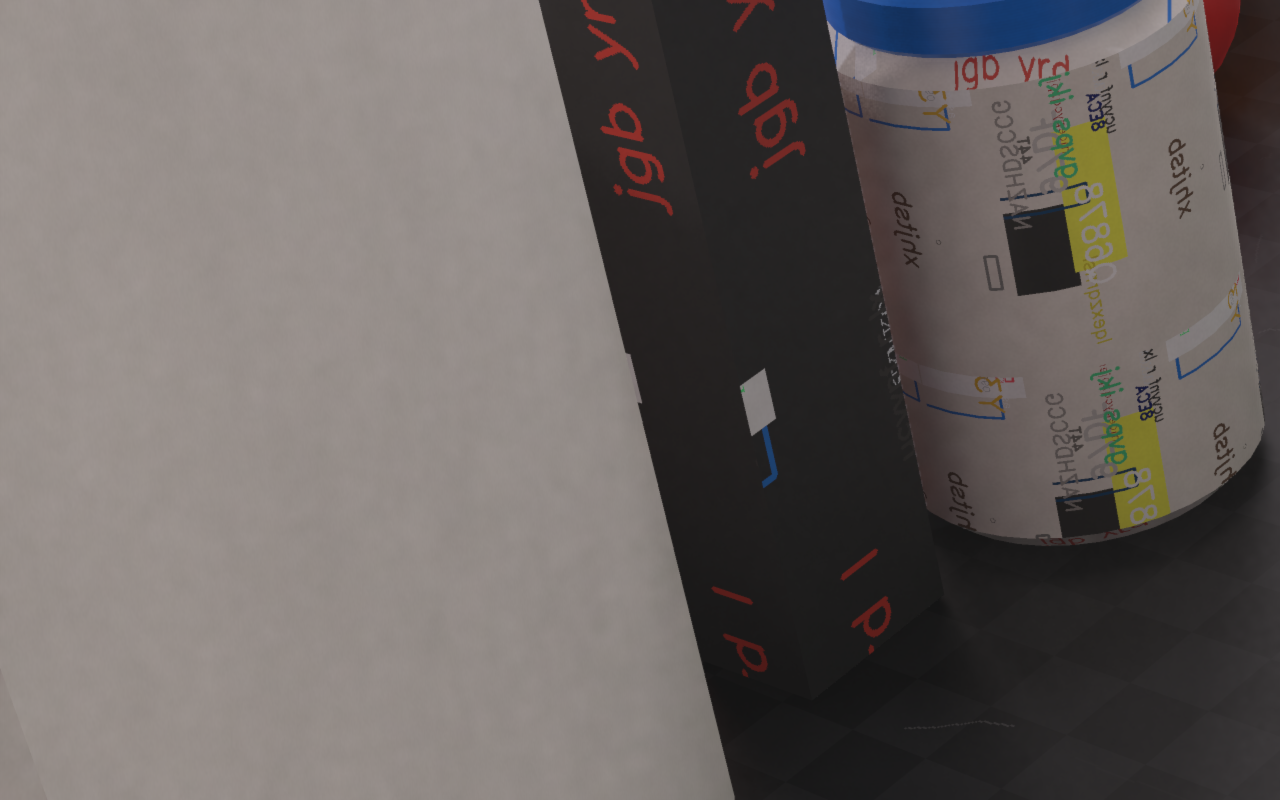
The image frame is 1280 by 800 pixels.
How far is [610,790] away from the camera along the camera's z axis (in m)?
0.674

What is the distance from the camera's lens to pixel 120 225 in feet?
1.495

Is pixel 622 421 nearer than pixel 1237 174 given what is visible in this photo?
Yes

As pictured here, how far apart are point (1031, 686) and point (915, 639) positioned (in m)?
0.036

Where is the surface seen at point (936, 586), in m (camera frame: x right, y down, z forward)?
(0.067, 0.042, 0.831)

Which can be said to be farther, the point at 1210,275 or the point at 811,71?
the point at 1210,275

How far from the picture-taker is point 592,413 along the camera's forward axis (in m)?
0.696

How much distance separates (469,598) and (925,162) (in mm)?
234

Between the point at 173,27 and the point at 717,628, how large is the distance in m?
0.359

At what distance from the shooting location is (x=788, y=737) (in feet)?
2.622

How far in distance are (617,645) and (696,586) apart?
126 millimetres

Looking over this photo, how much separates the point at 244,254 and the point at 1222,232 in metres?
0.369

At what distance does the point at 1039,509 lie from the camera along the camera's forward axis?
2.728 ft

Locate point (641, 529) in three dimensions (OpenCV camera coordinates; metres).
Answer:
(0.000, 0.026, 0.726)

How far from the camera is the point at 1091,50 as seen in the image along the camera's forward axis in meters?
0.779

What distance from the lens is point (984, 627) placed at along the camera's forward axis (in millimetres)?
820

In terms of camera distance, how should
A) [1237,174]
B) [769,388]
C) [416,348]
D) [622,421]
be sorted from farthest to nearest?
[1237,174] → [769,388] → [622,421] → [416,348]

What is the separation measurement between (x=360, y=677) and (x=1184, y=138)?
328 millimetres

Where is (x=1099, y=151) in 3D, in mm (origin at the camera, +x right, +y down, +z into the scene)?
(99, -54, 787)

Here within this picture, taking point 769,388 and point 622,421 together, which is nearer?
point 622,421

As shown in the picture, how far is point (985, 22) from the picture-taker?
0.774 meters

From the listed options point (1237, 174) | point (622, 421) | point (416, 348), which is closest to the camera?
point (416, 348)

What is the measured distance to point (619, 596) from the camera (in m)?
0.700
